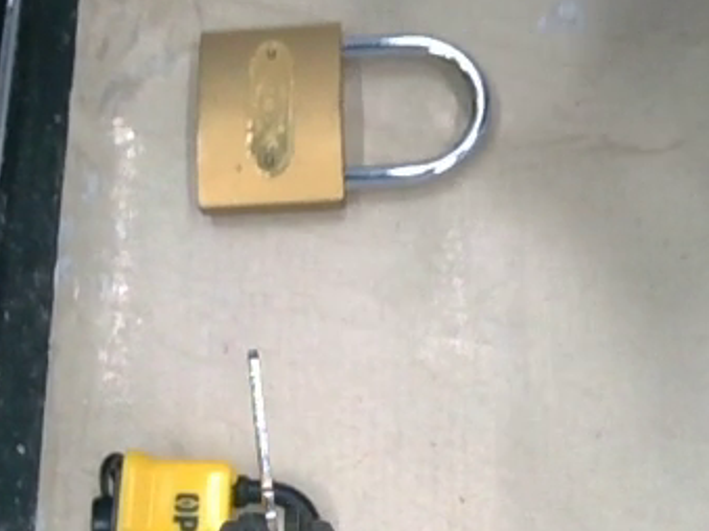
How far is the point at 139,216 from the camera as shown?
0.33m

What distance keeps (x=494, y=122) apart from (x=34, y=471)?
200 millimetres

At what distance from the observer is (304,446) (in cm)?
29.7

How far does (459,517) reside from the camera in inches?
11.34

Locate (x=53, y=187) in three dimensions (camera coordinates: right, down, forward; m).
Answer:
(-0.111, -0.029, 0.330)

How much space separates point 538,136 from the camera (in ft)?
1.06

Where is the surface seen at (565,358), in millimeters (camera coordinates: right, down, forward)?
(69, 31, 301)

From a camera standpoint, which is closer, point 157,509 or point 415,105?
point 157,509

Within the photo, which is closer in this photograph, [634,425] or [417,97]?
[634,425]

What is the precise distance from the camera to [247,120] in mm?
315

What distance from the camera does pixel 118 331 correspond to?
31.3cm

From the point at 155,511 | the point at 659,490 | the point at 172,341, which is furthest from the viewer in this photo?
the point at 172,341

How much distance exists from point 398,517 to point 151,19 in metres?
0.20

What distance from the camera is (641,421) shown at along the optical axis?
29.4cm

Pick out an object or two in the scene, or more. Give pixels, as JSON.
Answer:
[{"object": "thin silver key", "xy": [262, 440]}]

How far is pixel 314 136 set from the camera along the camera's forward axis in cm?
31.2

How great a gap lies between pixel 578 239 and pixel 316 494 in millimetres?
122

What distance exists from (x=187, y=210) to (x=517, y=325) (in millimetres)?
122
